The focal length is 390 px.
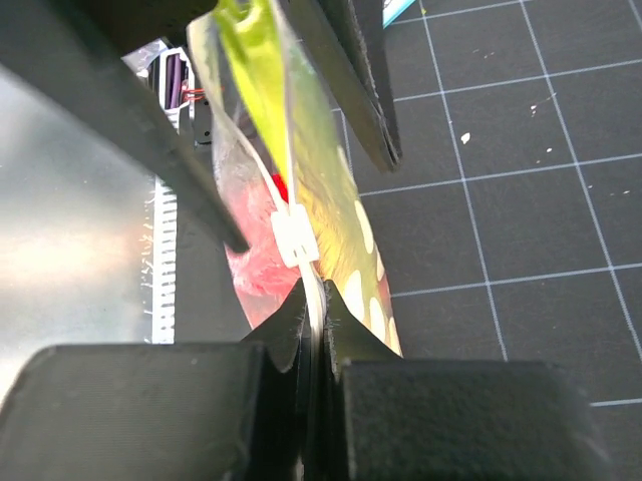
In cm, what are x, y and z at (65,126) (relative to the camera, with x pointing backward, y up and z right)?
(-46.2, 13.5, -30.5)

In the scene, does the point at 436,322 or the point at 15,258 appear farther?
the point at 15,258

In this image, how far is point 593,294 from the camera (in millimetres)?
339

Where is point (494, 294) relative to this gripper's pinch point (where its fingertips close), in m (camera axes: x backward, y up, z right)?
(-0.200, -0.030, 0.156)

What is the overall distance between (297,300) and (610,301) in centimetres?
34.0

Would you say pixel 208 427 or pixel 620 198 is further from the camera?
pixel 620 198

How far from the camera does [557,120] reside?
0.389 meters

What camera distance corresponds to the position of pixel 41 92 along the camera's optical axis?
77 millimetres

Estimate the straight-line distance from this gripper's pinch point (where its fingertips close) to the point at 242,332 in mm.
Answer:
238

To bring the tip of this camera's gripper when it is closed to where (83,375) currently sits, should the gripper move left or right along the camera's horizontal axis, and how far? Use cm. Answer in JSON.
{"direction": "left", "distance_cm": 1.7}

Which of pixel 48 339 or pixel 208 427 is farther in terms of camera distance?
pixel 48 339

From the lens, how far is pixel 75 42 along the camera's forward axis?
0.250 ft

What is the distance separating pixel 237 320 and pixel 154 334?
83 millimetres

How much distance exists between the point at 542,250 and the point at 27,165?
560 mm

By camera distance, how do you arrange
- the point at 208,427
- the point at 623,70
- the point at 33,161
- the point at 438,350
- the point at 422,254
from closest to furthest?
the point at 208,427, the point at 438,350, the point at 422,254, the point at 623,70, the point at 33,161

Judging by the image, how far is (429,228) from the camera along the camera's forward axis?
1.228 feet

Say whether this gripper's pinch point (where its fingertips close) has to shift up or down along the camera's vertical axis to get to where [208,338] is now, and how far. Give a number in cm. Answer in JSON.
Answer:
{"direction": "down", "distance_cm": 7.4}

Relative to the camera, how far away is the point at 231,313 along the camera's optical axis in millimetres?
373

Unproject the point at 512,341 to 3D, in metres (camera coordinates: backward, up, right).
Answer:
(-0.337, -0.087, 0.164)

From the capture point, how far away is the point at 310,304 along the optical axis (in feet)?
0.356

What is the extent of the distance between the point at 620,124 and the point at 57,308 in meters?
0.591

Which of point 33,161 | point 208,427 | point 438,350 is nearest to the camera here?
point 208,427

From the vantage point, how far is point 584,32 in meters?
0.414

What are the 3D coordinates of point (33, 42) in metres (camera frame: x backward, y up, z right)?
(-0.073, 0.037, -0.054)

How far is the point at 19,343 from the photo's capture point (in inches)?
15.40

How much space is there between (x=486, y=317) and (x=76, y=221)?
0.427 meters

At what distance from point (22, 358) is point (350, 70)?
17.56 inches
